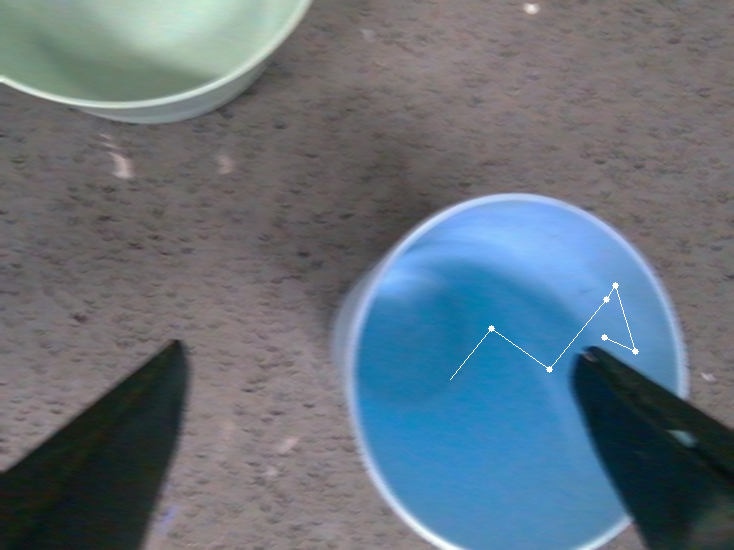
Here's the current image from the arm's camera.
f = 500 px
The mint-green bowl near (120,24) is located 0.15 m from the end effector's fingertips.
